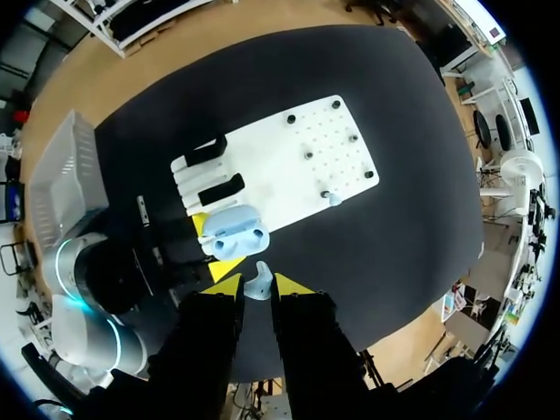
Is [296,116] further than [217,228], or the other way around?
[296,116]

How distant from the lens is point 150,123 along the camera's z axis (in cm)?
26.0

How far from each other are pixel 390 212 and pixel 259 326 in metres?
0.297

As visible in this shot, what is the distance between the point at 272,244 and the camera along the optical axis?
0.282m

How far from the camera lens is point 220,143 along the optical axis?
0.234 meters

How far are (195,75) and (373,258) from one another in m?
0.446

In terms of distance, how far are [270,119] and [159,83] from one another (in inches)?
9.49

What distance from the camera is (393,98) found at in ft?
0.907

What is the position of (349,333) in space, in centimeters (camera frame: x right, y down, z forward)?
(14.0, 24.0, 30.3)

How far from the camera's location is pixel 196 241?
275mm

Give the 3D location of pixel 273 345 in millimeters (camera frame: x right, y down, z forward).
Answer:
(-8, 255, 295)

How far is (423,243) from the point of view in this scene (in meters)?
0.296

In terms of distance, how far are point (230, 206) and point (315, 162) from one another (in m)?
0.140

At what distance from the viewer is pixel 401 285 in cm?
30.0

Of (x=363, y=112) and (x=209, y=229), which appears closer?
(x=209, y=229)

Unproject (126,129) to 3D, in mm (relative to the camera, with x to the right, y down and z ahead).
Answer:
(-290, -155, 257)

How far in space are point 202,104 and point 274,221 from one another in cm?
22.4

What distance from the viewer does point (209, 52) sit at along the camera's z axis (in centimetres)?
90.8

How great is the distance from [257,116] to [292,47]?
170mm

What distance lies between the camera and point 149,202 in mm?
268

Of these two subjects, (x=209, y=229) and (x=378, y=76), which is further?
(x=378, y=76)
